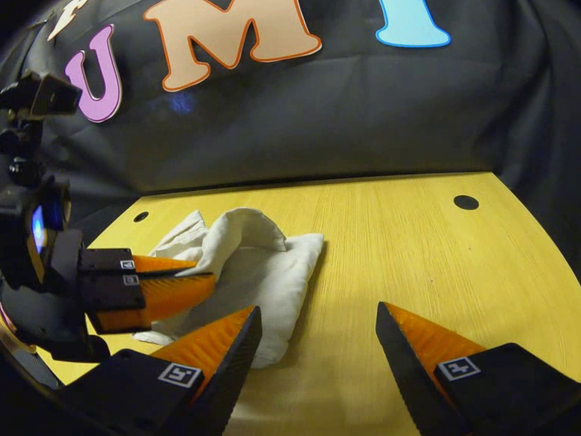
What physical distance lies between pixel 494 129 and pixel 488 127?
0.02 metres

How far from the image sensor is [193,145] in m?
0.55

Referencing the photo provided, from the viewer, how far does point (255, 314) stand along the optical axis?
0.495 feet

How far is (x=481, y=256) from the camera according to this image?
297 mm

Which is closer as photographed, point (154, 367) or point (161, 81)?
point (154, 367)

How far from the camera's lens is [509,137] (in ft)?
1.27

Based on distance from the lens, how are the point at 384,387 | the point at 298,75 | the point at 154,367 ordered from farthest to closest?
1. the point at 298,75
2. the point at 384,387
3. the point at 154,367

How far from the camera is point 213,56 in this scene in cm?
38.9

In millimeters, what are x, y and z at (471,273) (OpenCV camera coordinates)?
(264, 97, 282)

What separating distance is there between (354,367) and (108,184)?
89.6 centimetres

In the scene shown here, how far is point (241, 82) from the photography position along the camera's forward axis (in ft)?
1.41

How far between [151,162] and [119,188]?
22.7cm

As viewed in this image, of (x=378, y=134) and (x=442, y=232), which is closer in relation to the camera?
(x=442, y=232)

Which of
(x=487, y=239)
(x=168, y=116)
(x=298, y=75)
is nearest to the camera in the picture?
(x=487, y=239)

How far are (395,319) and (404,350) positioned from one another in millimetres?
29

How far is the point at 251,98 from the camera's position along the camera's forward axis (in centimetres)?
45.3

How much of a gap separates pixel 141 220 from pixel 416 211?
720 millimetres

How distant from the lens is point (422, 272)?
314 millimetres

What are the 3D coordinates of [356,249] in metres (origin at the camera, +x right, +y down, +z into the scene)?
(0.107, 0.059, 0.388)

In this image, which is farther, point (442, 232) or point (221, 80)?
point (221, 80)

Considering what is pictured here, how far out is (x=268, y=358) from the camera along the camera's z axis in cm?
22.9

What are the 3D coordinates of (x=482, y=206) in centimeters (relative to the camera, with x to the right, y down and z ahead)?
(38.7, -2.4, 38.6)

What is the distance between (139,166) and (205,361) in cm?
71.1
